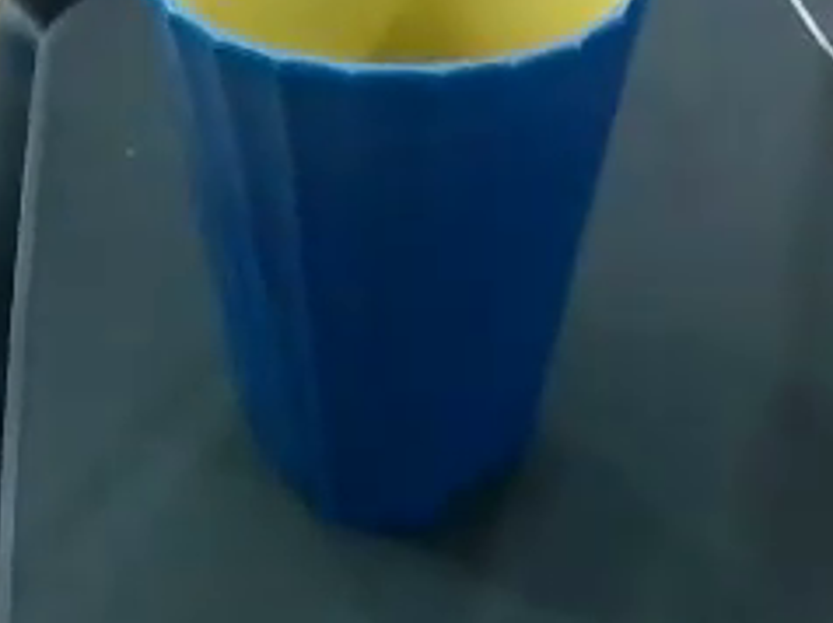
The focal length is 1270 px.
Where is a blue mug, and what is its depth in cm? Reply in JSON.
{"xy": [400, 8], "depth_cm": 24.3}
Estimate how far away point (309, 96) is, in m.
0.18
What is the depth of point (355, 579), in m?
0.25
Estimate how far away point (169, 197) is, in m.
0.32
